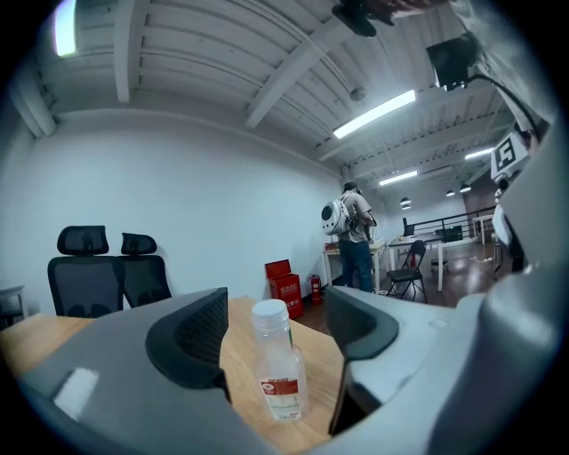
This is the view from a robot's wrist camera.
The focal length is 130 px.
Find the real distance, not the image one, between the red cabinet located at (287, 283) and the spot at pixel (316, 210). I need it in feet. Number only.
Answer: 3.8
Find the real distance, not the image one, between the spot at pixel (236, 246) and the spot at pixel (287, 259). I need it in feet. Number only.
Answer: 1.9
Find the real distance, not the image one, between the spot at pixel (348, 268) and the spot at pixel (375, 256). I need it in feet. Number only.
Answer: 1.3
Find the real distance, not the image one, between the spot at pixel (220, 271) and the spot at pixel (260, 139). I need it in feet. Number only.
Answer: 4.7
